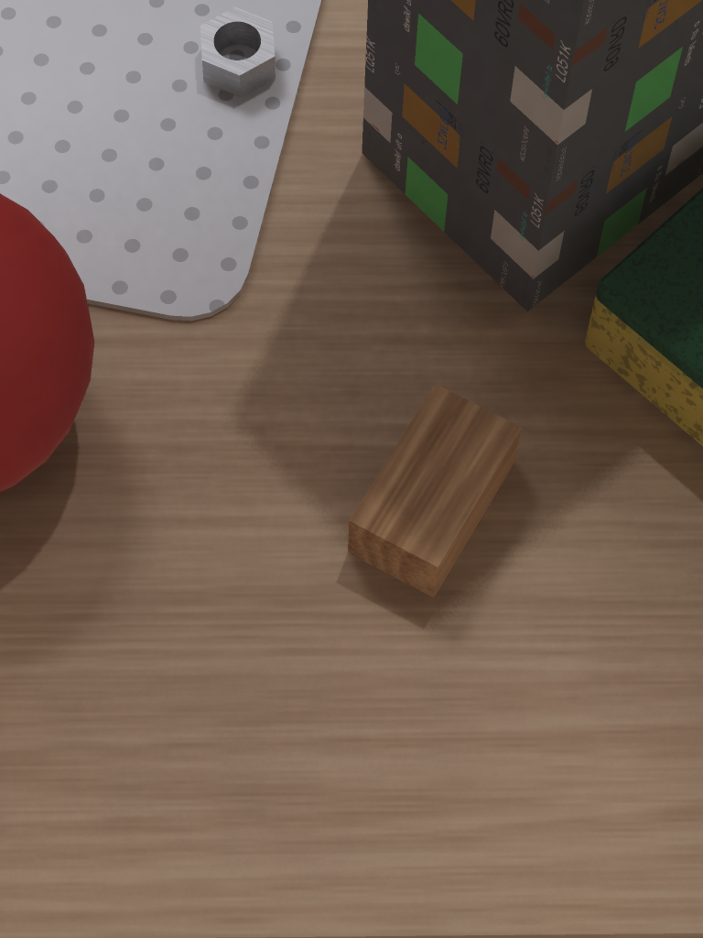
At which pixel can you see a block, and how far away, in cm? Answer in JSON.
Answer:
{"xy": [433, 490], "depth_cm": 53.1}

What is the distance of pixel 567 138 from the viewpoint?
50.6 cm

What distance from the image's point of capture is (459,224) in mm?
573

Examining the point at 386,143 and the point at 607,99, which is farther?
the point at 386,143

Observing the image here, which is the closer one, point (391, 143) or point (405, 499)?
point (405, 499)

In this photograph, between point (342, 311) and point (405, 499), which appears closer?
point (405, 499)

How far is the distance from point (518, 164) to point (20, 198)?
0.452ft

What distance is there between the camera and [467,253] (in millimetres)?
580

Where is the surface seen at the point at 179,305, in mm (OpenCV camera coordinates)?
(-44, -42, 570)

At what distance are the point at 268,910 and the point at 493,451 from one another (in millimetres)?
120

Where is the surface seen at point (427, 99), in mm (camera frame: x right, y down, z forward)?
(18, -89, 542)

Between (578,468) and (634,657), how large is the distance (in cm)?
5.1

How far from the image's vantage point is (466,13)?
0.50m

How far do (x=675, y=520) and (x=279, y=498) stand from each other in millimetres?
97

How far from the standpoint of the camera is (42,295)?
0.50 meters

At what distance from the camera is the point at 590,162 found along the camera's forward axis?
527 millimetres

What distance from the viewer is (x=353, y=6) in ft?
2.02

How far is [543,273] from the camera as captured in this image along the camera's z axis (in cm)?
56.0
